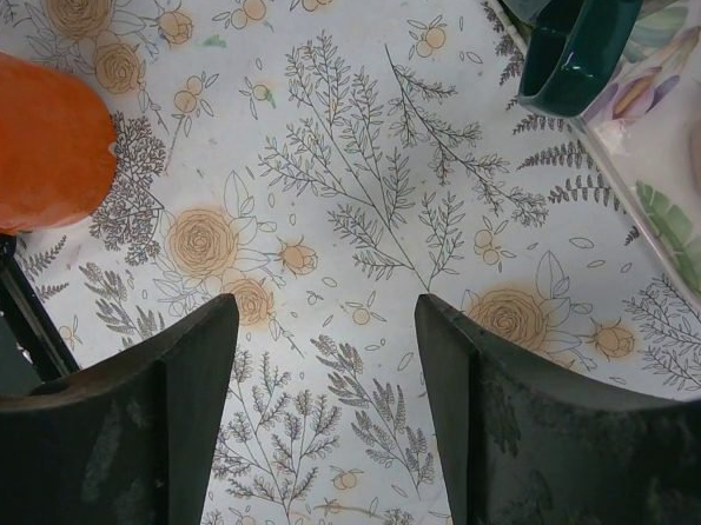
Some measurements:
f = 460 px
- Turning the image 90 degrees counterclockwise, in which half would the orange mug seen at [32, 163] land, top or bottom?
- bottom
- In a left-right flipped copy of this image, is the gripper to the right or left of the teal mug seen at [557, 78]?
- right
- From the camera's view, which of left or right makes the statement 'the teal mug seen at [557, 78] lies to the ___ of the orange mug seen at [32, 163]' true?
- right
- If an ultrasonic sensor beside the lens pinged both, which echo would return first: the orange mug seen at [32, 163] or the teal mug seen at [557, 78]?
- the teal mug
